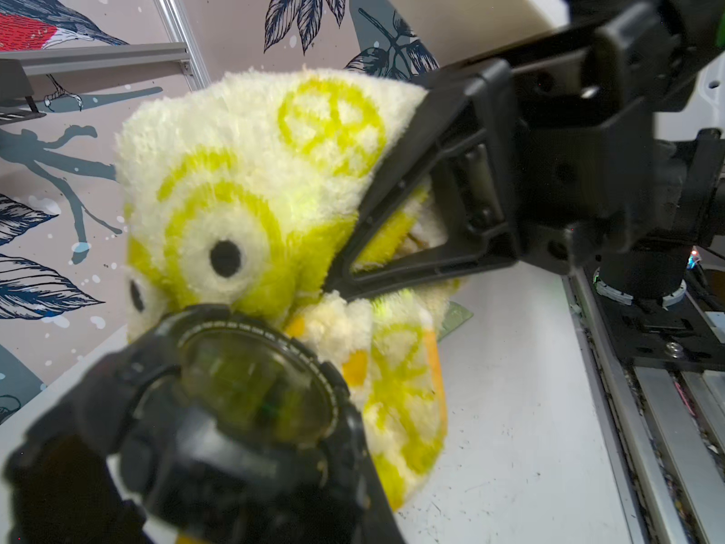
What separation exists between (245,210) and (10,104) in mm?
498

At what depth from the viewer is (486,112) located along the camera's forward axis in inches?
3.75

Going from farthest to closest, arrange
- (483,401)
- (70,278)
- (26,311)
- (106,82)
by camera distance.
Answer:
1. (106,82)
2. (70,278)
3. (26,311)
4. (483,401)

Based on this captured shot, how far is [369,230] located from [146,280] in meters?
0.07

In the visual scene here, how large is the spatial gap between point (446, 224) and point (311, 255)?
5.7 centimetres

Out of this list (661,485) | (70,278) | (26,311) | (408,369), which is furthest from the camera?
(70,278)

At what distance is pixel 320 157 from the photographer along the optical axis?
0.09m

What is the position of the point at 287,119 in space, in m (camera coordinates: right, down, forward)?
(-0.023, -0.044, 0.091)

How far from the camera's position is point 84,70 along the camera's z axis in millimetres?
508

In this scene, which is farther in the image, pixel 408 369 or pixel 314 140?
pixel 408 369

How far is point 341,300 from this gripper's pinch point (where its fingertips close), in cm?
4.2

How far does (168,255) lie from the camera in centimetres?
8.8

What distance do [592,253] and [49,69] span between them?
0.73m

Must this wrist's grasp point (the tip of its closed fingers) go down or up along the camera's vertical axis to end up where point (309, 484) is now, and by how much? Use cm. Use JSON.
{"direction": "up", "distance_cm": 1.6}

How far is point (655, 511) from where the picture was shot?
8.69 inches

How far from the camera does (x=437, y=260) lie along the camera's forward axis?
0.12 metres

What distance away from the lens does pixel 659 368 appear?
29.7cm

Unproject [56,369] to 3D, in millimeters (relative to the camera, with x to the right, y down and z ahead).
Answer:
(-526, 157, 474)

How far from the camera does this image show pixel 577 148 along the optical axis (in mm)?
93

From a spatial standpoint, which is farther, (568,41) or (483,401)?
(483,401)

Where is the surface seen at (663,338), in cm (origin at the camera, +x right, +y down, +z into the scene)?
(27.3, 5.7, 31.0)

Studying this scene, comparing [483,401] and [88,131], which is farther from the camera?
[88,131]

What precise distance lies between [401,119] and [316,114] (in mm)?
28

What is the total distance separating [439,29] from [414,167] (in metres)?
0.06

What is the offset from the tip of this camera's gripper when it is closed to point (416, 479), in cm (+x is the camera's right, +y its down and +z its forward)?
(2.9, 2.5, 2.4)

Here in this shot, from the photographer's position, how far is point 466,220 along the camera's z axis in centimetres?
11.7

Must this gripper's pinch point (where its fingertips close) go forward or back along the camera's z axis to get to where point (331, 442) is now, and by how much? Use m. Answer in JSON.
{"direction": "back", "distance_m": 0.041}
